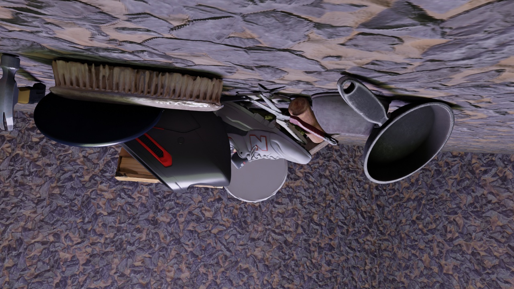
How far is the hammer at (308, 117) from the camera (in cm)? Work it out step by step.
Edge pixels: (291, 100), (323, 147)
True size across the line of sight ≈ 12.9 cm
Apparent size = √((323 − 291)² + (147 − 100)²) = 57 px
Focal length ≈ 370 px
Distance = focal length × true size / apparent size = 370 × 12.9 / 57 = 83.7 cm
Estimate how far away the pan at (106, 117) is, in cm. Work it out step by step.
Edge pixels: (34, 109), (155, 126)
True size across the line of sight ≈ 21.3 cm
Apparent size = √((155 − 34)² + (126 − 109)²) = 122 px
Distance = focal length × true size / apparent size = 370 × 21.3 / 122 = 64.6 cm
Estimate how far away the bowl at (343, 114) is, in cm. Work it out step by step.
Edge pixels: (315, 93), (365, 136)
True size across the line of sight ≈ 12.2 cm
Apparent size = √((365 − 315)² + (136 − 93)²) = 66 px
Distance = focal length × true size / apparent size = 370 × 12.2 / 66 = 68.4 cm
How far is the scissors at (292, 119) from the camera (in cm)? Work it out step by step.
Edge pixels: (259, 95), (338, 143)
True size across the line of sight ≈ 18.2 cm
Apparent size = √((338 − 259)² + (143 − 95)²) = 92 px
Distance = focal length × true size / apparent size = 370 × 18.2 / 92 = 73.2 cm
